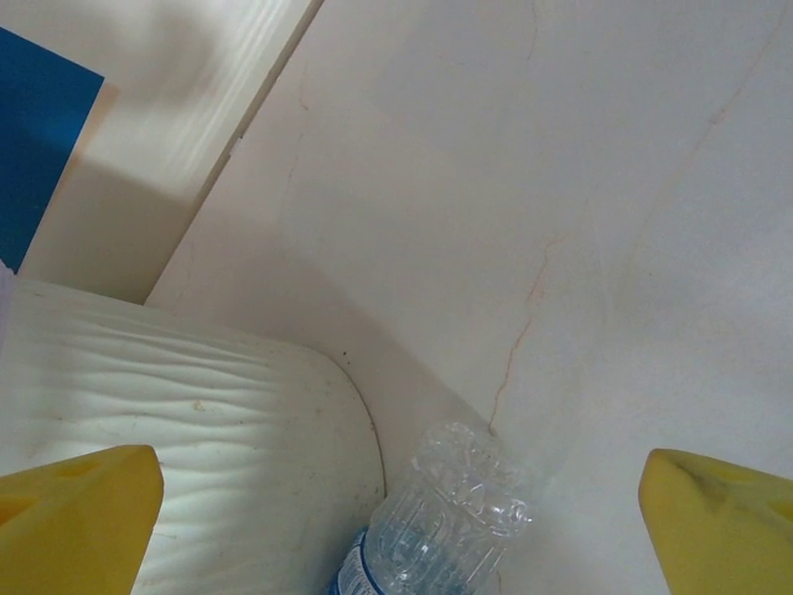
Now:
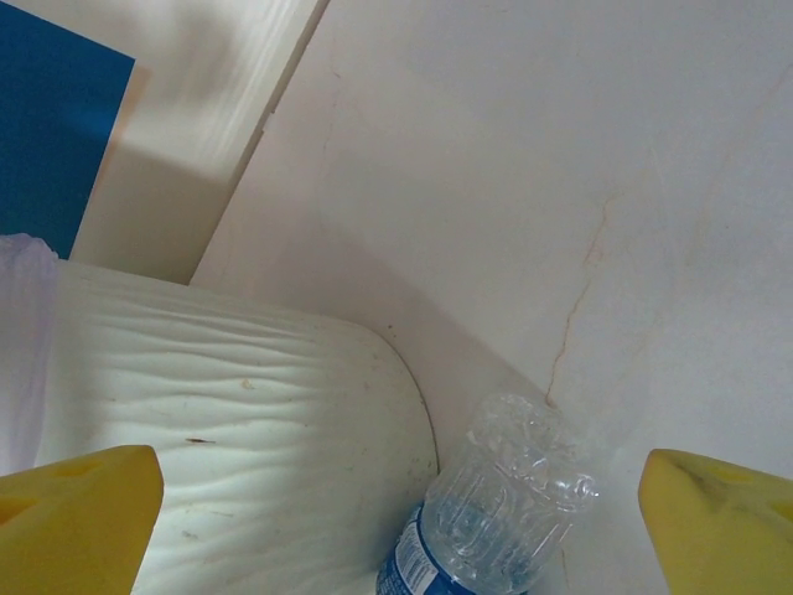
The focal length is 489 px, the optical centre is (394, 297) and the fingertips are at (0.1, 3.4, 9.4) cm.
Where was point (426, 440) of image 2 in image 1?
[375, 465]
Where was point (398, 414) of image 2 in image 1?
[347, 439]
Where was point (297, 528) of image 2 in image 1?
[241, 552]
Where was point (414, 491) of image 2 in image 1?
[360, 515]
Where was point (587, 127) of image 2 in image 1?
[534, 175]
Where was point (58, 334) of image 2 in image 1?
[8, 350]
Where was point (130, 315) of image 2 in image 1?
[84, 334]
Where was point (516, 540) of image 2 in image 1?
[453, 564]
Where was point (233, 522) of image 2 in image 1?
[177, 545]
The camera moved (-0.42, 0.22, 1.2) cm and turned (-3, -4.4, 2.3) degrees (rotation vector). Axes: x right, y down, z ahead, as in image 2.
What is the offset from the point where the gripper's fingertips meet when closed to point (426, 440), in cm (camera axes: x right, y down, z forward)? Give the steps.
Match in image 1: (375, 465)
Lens distortion: small
With the camera's turn undone = (375, 465) rotated by (3, 4.4, -2.3) degrees = (419, 437)
Disparity in x = 419 − 426 = -7 px, too small to triangulate
Estimated depth ≈ 29.1 cm
Right of the camera = (x − centre x) × depth / focal length = (426 − 394) × 29.1 / 489 = 1.9 cm
Down from the camera = (y − centre y) × depth / focal length = (440 − 297) × 29.1 / 489 = 8.5 cm
From the fingertips = (right, down, depth) − fingertips = (1.9, 8.5, 29.1) − (0.1, 3.4, 9.4) = (1.8, 5.1, 19.7) cm
Between the fingers? no
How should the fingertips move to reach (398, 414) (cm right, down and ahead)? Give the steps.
Match in image 1: (347, 439)
Lens distortion: small
With the camera's turn undone = (347, 439) rotated by (3, 4.4, -2.3) degrees = (390, 412)
Disparity in x = 390 − 398 = -8 px, too small to triangulate
Estimated depth ≈ 28.4 cm
Right of the camera = (x − centre x) × depth / focal length = (398 − 394) × 28.4 / 489 = 0.2 cm
Down from the camera = (y − centre y) × depth / focal length = (414 − 297) × 28.4 / 489 = 6.8 cm
From the fingertips = (right, down, depth) − fingertips = (0.2, 6.8, 28.4) − (0.1, 3.4, 9.4) = (0.1, 3.4, 19.0) cm
Between the fingers? no
